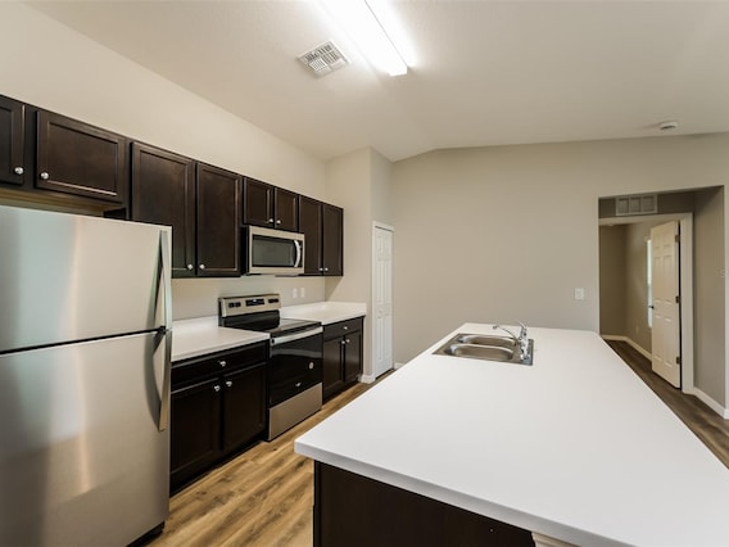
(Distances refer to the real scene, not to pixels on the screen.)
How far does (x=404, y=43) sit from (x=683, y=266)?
3.99 metres

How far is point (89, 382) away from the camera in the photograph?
141 cm

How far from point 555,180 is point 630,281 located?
3.73 metres

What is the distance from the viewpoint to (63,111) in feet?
6.46

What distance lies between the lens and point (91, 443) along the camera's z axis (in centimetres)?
143

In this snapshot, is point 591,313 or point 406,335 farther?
point 406,335

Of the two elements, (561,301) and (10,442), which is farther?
(561,301)

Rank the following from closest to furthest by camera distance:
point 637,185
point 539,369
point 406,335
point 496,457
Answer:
point 496,457 < point 539,369 < point 637,185 < point 406,335

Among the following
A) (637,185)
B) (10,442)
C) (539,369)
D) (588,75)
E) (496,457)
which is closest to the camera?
(496,457)

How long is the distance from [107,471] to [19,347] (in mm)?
686

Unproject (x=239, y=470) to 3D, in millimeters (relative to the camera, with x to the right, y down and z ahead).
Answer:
(-872, 1364, 2275)

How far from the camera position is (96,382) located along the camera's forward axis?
1.44m

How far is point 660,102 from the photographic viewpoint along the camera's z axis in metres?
2.77

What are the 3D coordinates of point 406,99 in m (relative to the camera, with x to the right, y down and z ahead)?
(0.37, -1.57, 3.00)

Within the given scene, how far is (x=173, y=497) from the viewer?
198 cm

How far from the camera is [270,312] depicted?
10.9ft

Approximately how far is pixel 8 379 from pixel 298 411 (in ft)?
6.81

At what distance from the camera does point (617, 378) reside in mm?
1520

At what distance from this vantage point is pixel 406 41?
2.22 meters

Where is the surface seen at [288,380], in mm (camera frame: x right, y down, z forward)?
(-664, 922, 2839)

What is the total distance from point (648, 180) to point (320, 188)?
3.61 metres

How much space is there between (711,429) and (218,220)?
4.60m

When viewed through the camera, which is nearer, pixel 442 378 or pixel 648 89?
pixel 442 378
